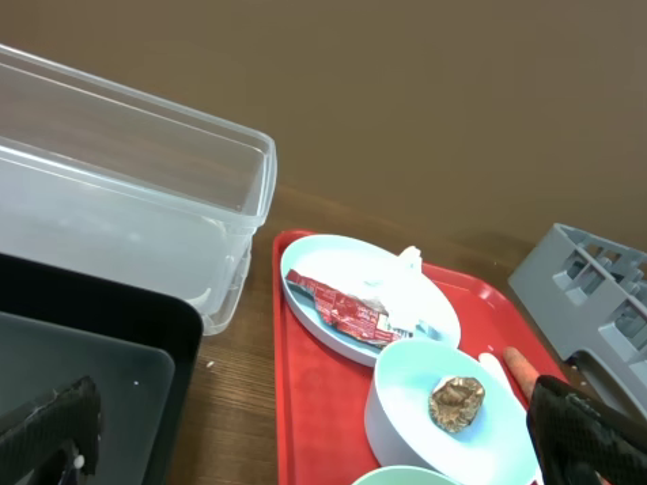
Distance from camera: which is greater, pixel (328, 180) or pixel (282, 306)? I'd go with pixel (328, 180).
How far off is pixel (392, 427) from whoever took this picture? It's about 0.266m away.
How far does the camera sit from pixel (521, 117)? It's roughly 0.579m from the lens.
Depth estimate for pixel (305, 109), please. 0.561m, roughly.
